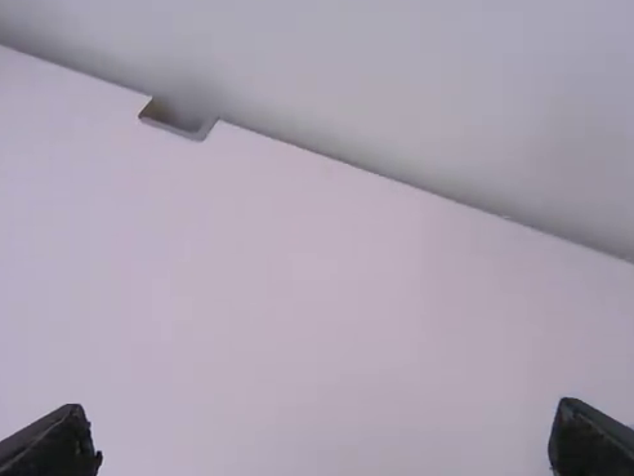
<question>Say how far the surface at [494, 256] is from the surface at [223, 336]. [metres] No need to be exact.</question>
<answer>0.22 m</answer>
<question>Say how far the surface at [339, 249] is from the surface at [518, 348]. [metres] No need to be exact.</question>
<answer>0.15 m</answer>
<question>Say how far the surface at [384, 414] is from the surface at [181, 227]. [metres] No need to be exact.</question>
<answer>0.20 m</answer>
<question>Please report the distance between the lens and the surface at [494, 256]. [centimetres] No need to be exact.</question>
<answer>40 cm</answer>
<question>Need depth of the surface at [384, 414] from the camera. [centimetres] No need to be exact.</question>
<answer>32 cm</answer>
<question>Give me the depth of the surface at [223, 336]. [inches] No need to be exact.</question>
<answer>13 in</answer>
